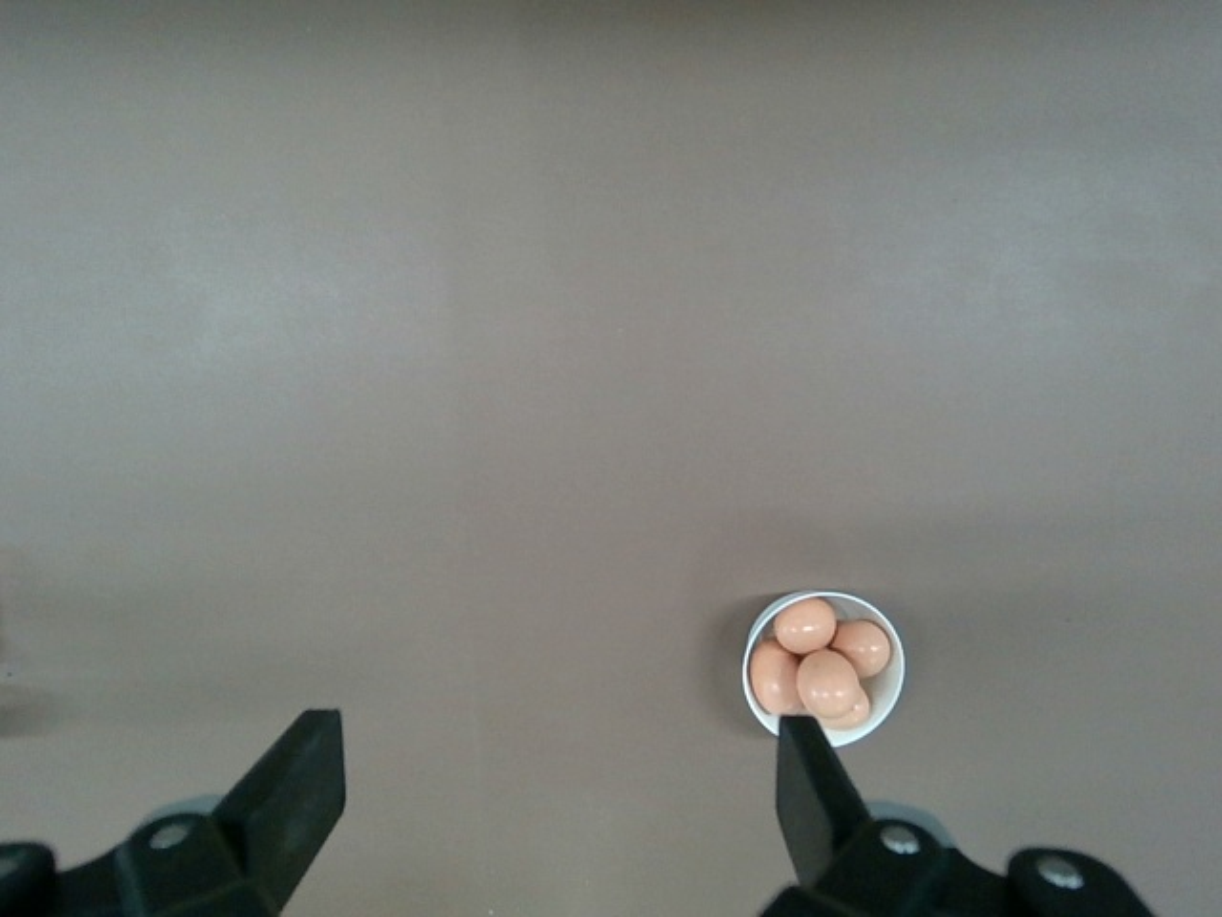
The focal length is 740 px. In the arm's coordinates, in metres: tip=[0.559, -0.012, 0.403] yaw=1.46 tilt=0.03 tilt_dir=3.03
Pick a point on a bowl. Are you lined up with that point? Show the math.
Bowl: at (884, 688)
Going straight down, the gripper lands at: (596, 495)
Error right in the image ≈ 0.211 m
Error up in the image ≈ -0.143 m
Image right, in the arm's axes = (cos(yaw), sin(yaw)) = (cos(1.46), sin(1.46)) = (0.111, 0.994)
Image up, in the arm's axes = (-sin(yaw), cos(yaw)) = (-0.994, 0.111)
Move = error right × image right + error up × image up = 0.211 × (0.111, 0.994) + (-0.143) × (-0.994, 0.111) = (0.166, 0.194) m
Goal = tip + move = (0.559, -0.012) + (0.166, 0.194) = (0.725, 0.182) m
Length of the move = √(0.166² + 0.194²) = 0.255 m
Lined up (within 0.02 m)? 0.255 ≥ 0.02, so no
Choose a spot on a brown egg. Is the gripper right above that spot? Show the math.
Brown egg: at (804, 629)
Going straight down, the gripper lands at: (596, 495)
Error right in the image ≈ 0.148 m
Error up in the image ≈ -0.094 m
Image right, in the arm's axes = (cos(yaw), sin(yaw)) = (cos(1.46), sin(1.46)) = (0.111, 0.994)
Image up, in the arm's axes = (-sin(yaw), cos(yaw)) = (-0.994, 0.111)
Move = error right × image right + error up × image up = 0.148 × (0.111, 0.994) + (-0.094) × (-0.994, 0.111) = (0.110, 0.137) m
Goal = tip + move = (0.559, -0.012) + (0.110, 0.137) = (0.669, 0.125) m
Length of the move = √(0.110² + 0.137²) = 0.176 m
Lined up (within 0.02 m)? 0.176 ≥ 0.02, so no
